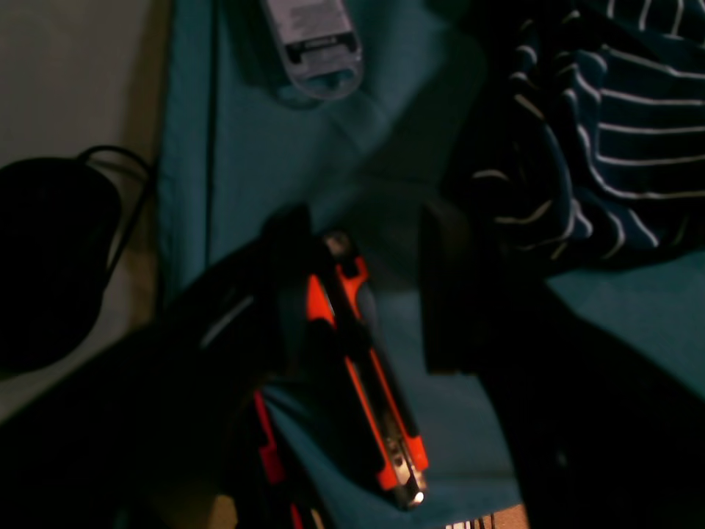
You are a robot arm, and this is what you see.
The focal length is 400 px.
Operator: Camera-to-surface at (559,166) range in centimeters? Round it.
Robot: Close to 22 centimetres.
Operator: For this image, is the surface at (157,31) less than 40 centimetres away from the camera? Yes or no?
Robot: yes
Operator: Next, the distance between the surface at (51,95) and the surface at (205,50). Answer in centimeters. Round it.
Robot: It's about 9 centimetres.
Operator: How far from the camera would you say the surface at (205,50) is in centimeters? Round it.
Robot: Looks like 24 centimetres.
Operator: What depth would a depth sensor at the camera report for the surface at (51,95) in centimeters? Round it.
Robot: Looks like 23 centimetres.
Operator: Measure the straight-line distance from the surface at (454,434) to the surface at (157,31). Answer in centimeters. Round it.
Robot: It's about 30 centimetres.
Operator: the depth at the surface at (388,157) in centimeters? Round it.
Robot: Approximately 25 centimetres.
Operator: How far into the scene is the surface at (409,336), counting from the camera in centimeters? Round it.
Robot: It's 24 centimetres away.
